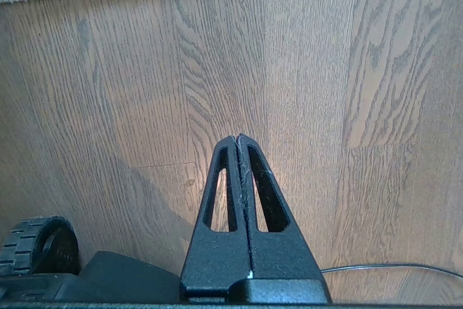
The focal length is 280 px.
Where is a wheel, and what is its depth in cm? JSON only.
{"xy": [35, 244], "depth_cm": 42.4}
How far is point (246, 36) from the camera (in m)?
0.391
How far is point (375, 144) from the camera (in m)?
0.452
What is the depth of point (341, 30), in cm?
38.6
